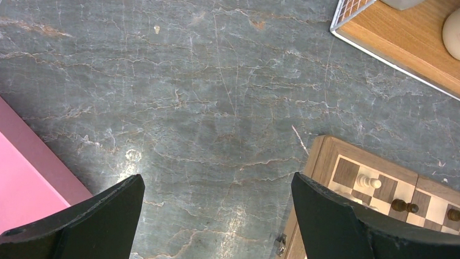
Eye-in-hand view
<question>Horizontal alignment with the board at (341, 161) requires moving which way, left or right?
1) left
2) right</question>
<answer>2</answer>
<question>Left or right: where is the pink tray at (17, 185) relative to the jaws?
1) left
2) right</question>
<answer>1</answer>
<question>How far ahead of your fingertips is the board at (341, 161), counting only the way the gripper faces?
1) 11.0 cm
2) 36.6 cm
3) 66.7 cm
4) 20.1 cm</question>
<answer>1</answer>
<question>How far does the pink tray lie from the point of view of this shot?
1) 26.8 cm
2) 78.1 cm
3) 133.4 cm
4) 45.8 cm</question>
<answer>1</answer>
